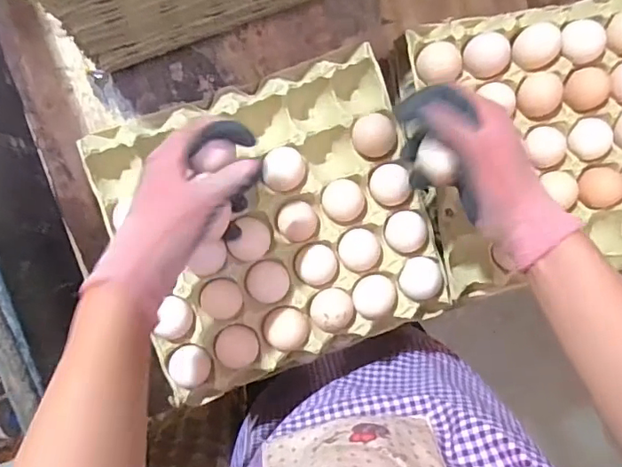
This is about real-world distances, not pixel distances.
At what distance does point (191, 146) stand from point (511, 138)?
0.777 feet

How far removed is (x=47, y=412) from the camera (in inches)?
11.78

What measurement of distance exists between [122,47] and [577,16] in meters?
0.47

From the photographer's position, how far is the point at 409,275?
528mm

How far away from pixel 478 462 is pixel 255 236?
0.902 feet

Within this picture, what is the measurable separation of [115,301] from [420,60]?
14.45 inches

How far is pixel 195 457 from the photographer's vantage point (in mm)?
834

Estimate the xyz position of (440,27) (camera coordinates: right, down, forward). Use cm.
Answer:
(13.4, -21.3, 53.8)

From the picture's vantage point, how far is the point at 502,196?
36.6 centimetres

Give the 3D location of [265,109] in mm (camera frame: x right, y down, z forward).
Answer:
(-45, -122, 513)

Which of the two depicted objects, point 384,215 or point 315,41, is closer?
point 384,215

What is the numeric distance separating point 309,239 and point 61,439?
0.923 feet

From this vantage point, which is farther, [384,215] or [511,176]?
[384,215]

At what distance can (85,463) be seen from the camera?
0.957 feet

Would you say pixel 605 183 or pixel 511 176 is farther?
pixel 605 183

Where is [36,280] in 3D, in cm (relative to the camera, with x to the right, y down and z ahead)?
(-27.5, 4.7, 52.0)

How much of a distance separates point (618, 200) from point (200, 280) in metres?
0.43

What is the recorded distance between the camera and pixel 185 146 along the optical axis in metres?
0.38

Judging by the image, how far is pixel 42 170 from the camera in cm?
62.5

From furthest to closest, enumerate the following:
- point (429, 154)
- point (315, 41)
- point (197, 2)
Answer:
point (315, 41)
point (197, 2)
point (429, 154)

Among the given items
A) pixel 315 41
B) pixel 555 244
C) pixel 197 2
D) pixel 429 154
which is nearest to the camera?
pixel 555 244

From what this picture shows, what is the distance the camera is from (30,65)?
2.068ft

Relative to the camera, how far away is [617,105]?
1.745 ft
